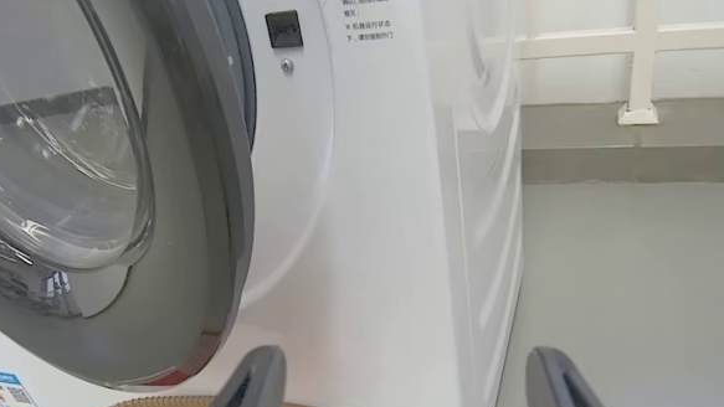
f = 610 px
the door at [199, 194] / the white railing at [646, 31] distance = 43 in
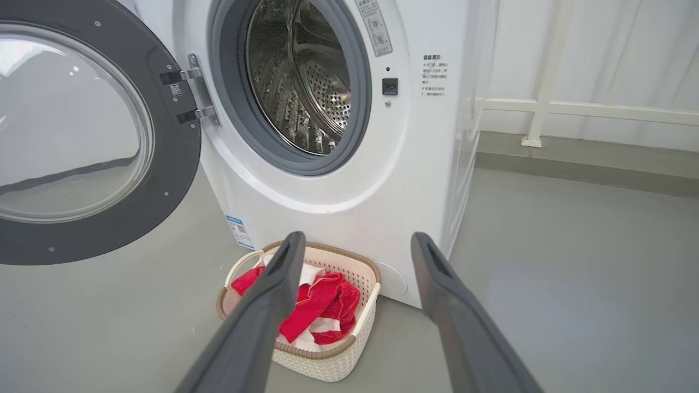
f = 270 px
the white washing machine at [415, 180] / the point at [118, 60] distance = 21 in
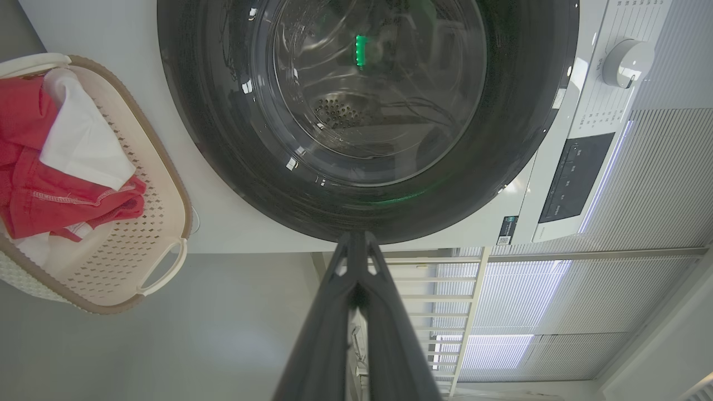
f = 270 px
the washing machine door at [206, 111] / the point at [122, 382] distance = 22 in
